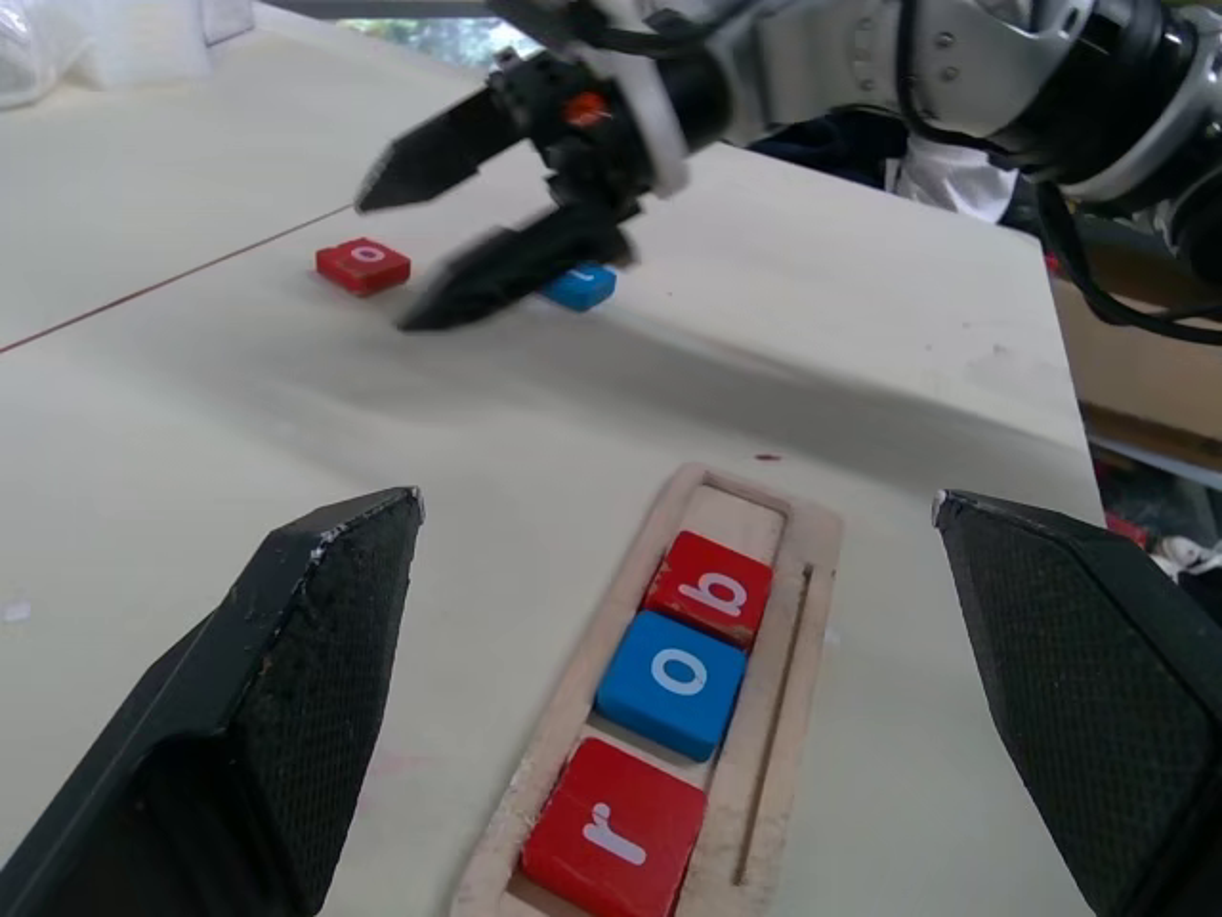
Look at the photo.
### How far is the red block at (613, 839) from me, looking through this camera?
161 mm.

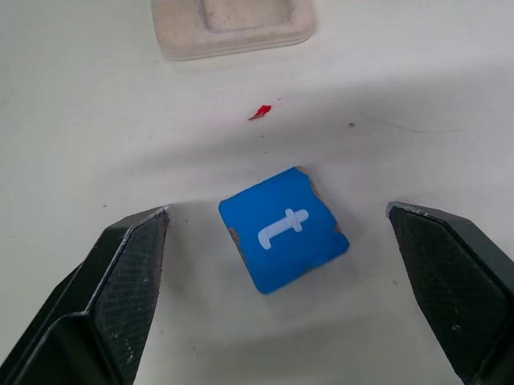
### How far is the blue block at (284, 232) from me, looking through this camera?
99 mm.

